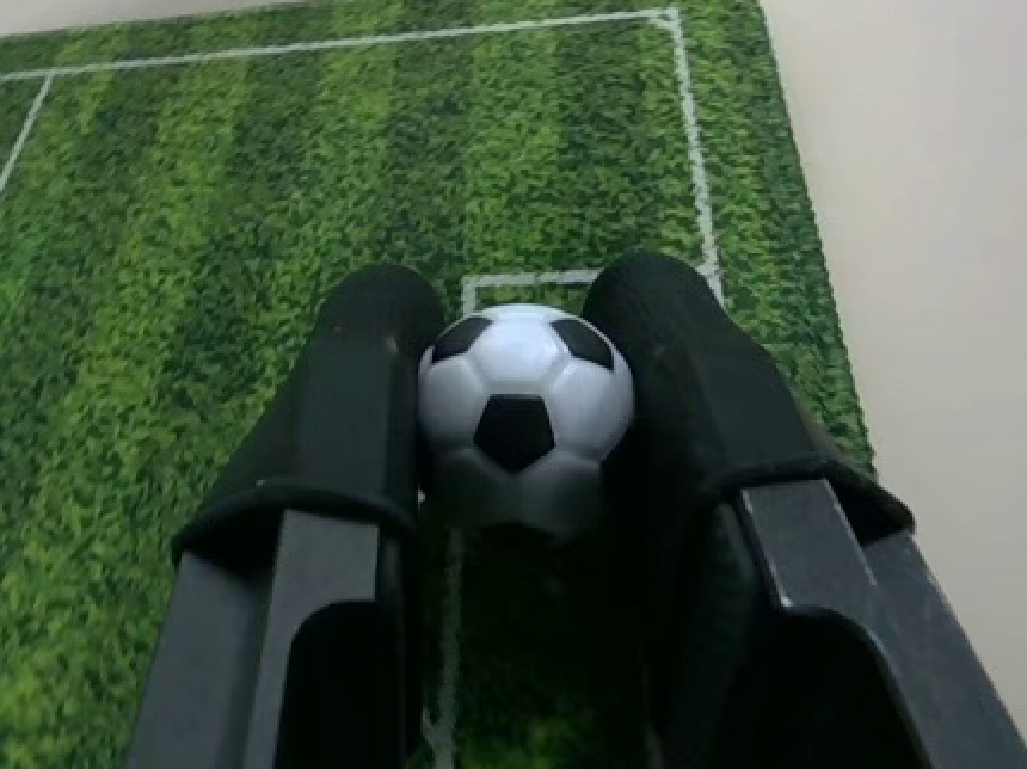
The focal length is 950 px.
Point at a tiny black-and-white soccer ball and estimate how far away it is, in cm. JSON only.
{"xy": [521, 416], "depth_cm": 7.6}
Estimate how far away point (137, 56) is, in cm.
16.2
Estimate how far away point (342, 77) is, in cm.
14.8
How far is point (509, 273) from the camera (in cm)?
11.7
